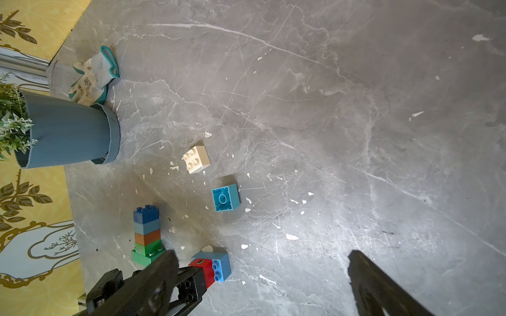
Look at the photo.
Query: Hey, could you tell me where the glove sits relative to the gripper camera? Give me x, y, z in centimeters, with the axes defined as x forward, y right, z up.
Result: (41.4, -38.3, 17.8)
